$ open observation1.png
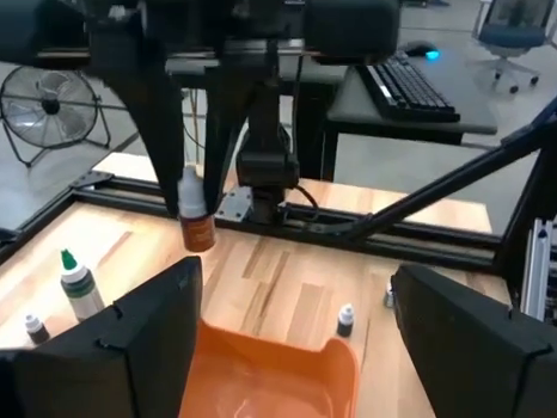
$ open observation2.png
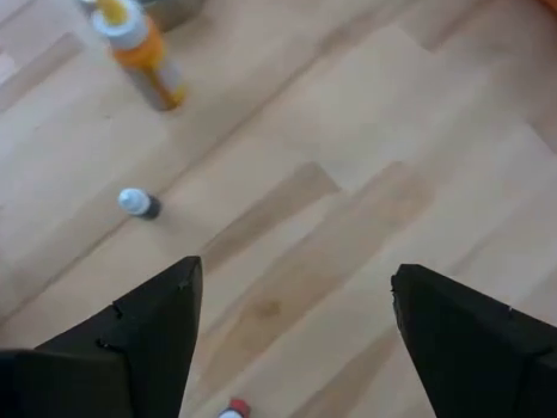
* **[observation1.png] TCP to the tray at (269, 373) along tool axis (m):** 0.24
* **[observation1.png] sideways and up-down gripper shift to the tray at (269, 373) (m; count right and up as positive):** [-0.01, -0.26]
